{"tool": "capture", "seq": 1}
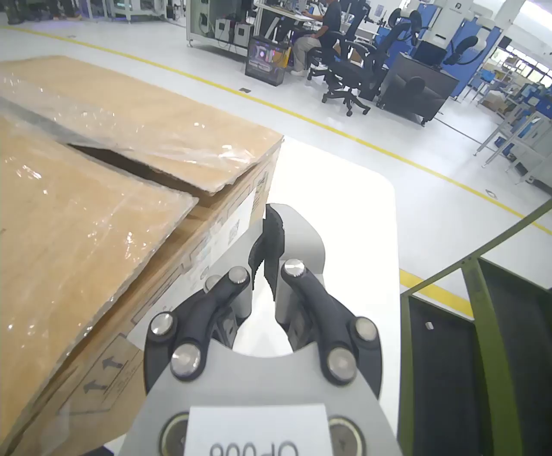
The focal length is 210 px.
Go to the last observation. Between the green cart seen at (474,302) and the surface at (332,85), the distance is 8.8 feet.
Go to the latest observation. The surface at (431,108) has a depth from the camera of 8.3 feet.
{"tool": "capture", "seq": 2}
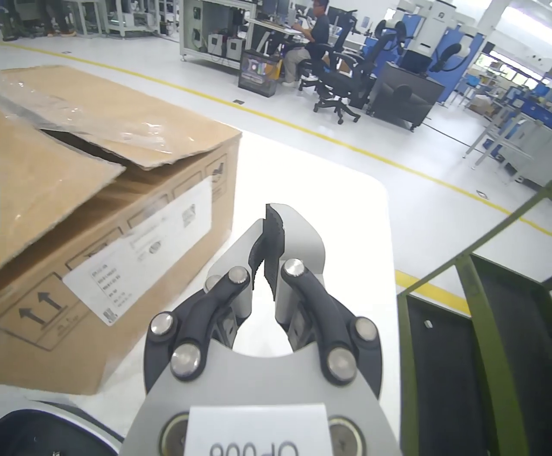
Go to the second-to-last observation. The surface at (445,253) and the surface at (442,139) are 8.6 feet apart.
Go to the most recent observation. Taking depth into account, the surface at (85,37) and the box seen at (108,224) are 18.3 feet apart.
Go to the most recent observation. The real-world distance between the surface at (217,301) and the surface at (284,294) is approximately 0.1 feet.
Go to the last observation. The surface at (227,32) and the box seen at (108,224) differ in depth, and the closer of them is the box seen at (108,224).
